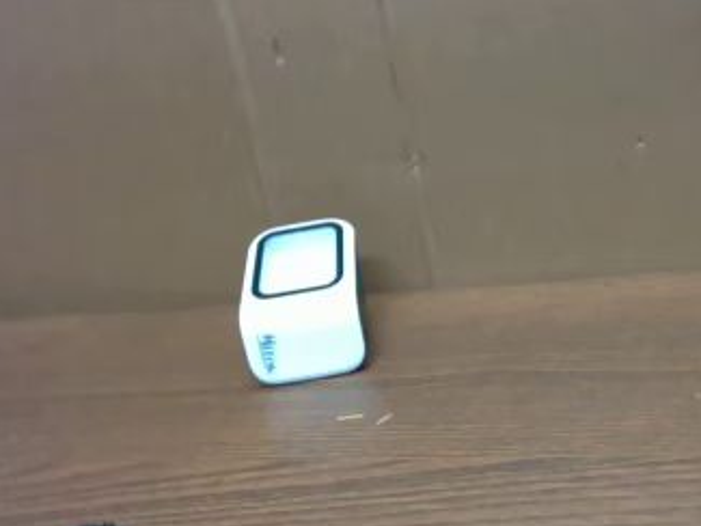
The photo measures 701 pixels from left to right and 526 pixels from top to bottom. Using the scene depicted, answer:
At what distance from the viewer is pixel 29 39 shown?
2.295 feet

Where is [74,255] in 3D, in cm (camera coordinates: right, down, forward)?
(-28.4, -0.6, 78.7)

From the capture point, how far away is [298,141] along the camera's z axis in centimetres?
65.0

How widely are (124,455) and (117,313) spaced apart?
0.994 feet

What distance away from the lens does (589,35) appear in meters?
0.535

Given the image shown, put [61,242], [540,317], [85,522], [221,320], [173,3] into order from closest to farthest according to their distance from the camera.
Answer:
[85,522] < [540,317] < [173,3] < [221,320] < [61,242]

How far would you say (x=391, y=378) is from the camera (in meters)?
0.521

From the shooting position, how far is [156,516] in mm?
431

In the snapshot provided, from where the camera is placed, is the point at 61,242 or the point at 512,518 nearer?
the point at 512,518

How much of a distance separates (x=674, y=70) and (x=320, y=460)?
0.394m

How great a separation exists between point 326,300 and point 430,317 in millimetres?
116

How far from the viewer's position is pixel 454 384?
0.494 meters

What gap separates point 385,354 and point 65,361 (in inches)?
12.50

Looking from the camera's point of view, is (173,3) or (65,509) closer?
(65,509)

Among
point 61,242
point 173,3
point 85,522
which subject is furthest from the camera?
point 61,242

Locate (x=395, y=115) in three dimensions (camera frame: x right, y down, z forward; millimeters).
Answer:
(41, -126, 612)

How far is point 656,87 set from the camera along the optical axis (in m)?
0.531

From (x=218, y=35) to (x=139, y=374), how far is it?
298 mm

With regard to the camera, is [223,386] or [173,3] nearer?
[223,386]

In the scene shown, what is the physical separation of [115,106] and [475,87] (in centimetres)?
33.9

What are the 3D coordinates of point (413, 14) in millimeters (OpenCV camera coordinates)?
(53, -199, 574)

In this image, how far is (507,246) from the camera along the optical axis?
62.3 centimetres

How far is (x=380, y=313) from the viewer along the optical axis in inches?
25.08
